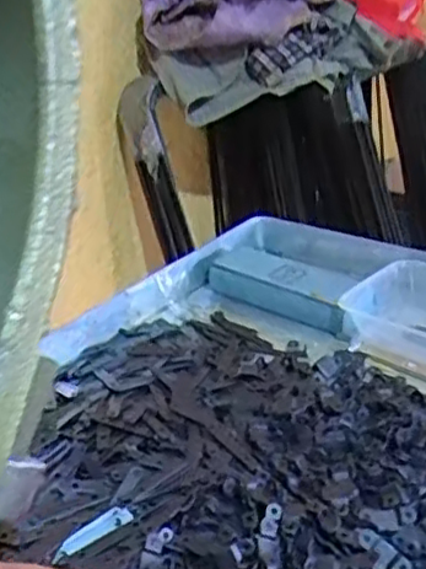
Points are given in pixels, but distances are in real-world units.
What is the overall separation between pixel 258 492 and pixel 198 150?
1405 mm

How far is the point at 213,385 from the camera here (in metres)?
0.61

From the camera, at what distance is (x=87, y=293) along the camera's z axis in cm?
161.4

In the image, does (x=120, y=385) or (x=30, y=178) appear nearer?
(x=30, y=178)

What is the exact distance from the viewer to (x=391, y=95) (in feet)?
5.88

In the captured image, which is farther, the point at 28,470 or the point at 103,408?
the point at 103,408

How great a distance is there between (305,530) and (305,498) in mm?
27

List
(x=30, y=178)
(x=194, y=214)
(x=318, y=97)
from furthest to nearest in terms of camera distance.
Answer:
(x=194, y=214)
(x=318, y=97)
(x=30, y=178)

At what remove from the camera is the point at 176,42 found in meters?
1.54

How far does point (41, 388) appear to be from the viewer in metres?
0.24

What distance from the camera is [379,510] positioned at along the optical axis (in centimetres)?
45.6

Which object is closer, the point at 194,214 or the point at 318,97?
the point at 318,97

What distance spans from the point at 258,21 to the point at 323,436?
107.6 centimetres

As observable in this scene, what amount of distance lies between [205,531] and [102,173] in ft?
4.14

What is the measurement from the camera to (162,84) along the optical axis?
1.53 m

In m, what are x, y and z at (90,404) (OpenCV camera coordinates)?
(-0.089, 0.088, 0.566)

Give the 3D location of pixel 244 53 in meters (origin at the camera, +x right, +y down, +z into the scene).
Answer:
(0.060, -0.413, 1.471)

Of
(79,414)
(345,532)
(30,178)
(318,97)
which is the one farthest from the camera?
(318,97)

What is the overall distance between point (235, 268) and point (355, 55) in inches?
36.69

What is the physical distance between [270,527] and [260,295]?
309 mm

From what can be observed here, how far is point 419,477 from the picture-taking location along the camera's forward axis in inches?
19.08

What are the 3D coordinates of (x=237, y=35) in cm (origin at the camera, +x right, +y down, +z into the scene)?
(4.6, -44.2, 146.4)

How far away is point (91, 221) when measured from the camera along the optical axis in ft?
5.29
